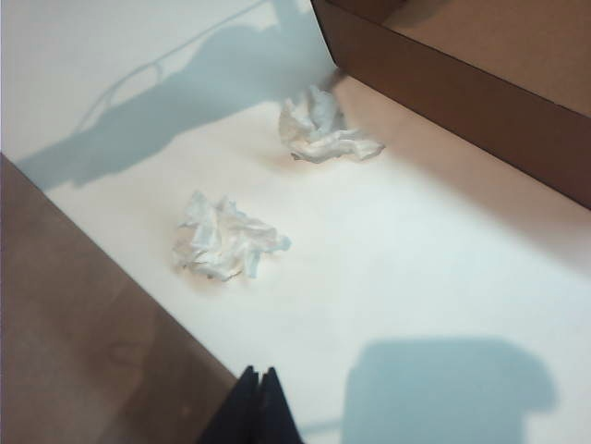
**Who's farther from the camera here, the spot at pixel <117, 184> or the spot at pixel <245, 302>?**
spot at pixel <117, 184>

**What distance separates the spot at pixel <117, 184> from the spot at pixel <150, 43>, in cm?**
16.2

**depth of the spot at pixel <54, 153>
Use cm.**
38.7

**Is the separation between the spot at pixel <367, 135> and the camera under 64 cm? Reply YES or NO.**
YES

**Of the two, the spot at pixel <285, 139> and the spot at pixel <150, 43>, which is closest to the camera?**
spot at pixel <285, 139>

